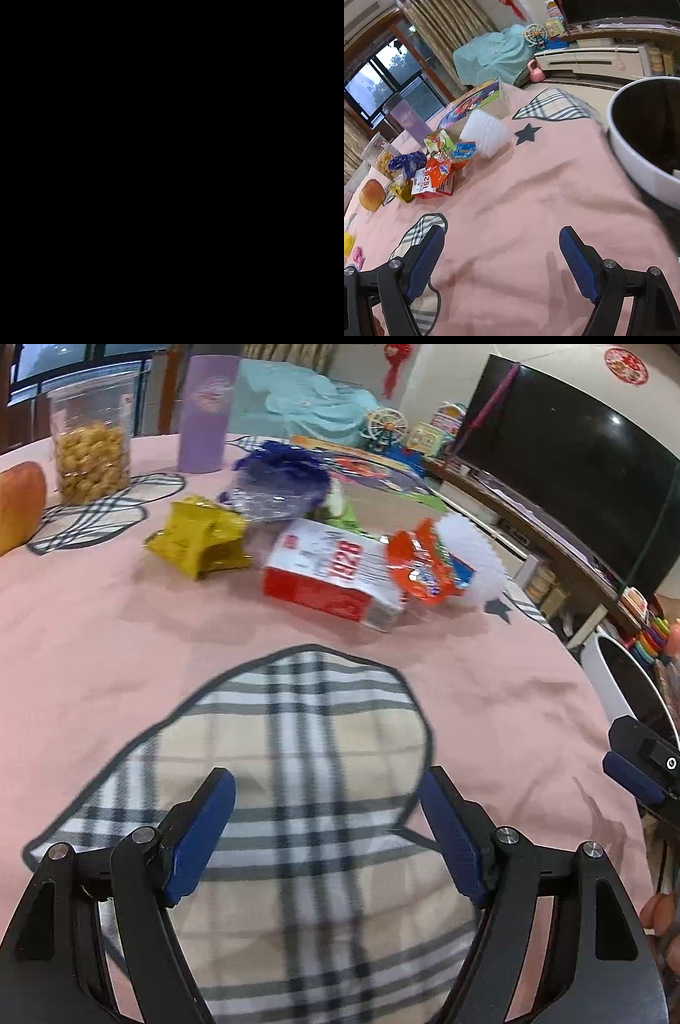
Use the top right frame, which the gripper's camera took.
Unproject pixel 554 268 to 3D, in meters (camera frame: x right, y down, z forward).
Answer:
(0.035, 0.079, 0.123)

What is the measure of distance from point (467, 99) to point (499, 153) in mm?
243

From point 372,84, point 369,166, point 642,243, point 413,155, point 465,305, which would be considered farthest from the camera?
point 372,84

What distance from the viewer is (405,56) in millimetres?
2708

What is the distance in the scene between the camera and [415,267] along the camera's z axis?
0.216 ft

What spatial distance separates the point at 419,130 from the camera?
1.607 ft

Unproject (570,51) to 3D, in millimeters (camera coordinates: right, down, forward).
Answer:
(515, -1000, 1224)

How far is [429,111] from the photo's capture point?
3579 mm

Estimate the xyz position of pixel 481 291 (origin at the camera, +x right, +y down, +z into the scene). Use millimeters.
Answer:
(-27, 114, 134)

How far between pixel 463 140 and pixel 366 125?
2.841 metres

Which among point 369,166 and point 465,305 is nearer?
point 465,305

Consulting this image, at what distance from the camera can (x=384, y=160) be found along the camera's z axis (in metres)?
0.451

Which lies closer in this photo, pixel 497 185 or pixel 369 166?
pixel 497 185

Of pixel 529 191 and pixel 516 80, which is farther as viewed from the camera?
pixel 516 80

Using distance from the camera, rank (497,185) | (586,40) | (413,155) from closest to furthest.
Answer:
(497,185) < (413,155) < (586,40)

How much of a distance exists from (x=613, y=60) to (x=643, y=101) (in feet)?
3.783

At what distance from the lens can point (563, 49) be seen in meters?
1.289

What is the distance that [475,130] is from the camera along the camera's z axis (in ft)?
0.849

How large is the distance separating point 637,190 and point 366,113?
4420mm

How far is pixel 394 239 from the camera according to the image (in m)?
0.262

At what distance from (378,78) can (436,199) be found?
4185 mm

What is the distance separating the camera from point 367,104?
2.763 meters

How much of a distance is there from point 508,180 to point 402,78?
13.593 ft
